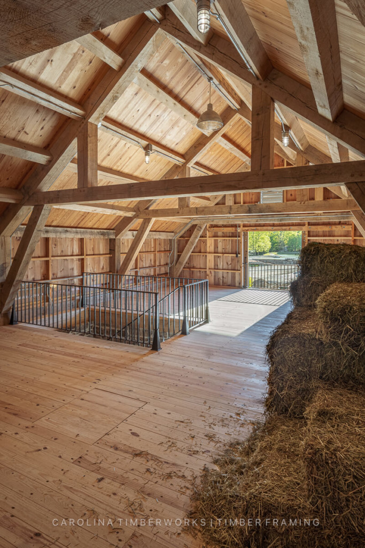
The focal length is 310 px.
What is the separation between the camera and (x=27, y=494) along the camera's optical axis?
2.04 metres

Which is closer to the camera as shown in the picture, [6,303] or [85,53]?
[85,53]

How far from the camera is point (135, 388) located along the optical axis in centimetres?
356

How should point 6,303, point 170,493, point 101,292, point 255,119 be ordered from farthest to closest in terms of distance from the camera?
point 101,292 > point 6,303 > point 255,119 > point 170,493

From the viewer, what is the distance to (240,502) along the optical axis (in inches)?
70.6

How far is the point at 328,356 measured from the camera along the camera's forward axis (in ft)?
7.49

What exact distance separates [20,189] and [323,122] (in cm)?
519

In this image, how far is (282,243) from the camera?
27422mm

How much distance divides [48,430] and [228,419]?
1634 millimetres

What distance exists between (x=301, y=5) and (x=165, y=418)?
3181 millimetres

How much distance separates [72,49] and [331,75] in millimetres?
3710

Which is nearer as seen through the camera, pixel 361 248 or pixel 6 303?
pixel 361 248

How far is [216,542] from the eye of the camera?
1704mm

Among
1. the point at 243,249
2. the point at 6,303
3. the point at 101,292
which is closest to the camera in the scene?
the point at 6,303

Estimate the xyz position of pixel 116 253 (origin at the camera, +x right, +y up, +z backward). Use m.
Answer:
(-2.18, 0.66, -10.32)

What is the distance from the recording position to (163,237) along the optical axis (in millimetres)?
12547

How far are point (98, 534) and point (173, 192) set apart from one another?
3.86 metres

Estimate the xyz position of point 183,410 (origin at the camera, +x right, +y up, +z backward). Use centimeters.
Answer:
(1, -136, -310)

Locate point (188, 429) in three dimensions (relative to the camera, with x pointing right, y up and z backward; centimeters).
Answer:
(5, -139, -278)

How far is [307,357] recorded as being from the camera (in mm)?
2393

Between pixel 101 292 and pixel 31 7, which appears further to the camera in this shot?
pixel 101 292

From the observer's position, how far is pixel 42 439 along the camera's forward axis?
264 centimetres

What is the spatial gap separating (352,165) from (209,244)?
1003 centimetres
